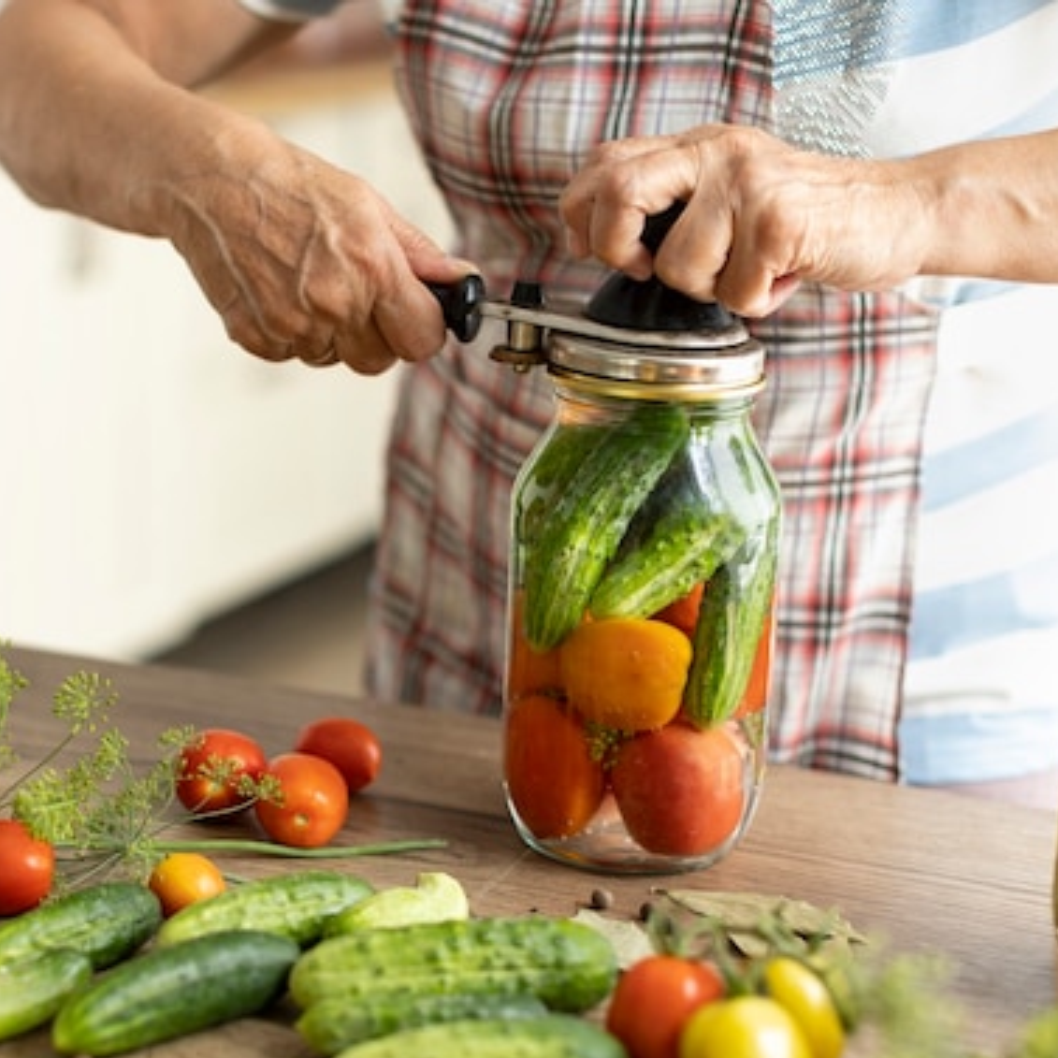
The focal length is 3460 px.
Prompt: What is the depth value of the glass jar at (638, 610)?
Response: 4.5 ft, roughly.

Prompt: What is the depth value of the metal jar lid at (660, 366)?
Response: 4.5 ft, roughly.

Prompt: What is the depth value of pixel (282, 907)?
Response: 4.4 ft, roughly.

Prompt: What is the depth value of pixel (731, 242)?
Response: 4.5 ft, roughly.

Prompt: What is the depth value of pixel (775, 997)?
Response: 4.0 ft, roughly.

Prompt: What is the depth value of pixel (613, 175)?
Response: 4.5 ft, roughly.

